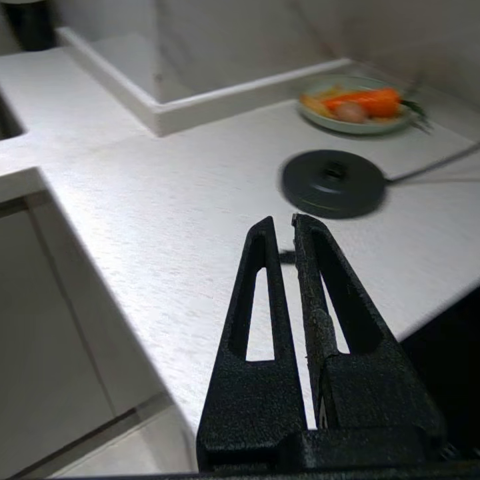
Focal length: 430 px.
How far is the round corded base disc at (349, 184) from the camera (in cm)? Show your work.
Actual span ~ 12.8 cm
Edge pixels: (281, 184), (386, 184)
Span in pixels = 386 - 281 = 105 px
Depth = focal length * actual span / span in pixels = 430 * 12.8 / 105 = 52.4 cm
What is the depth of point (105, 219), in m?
0.499
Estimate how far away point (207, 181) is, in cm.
55.8
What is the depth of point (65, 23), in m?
0.866
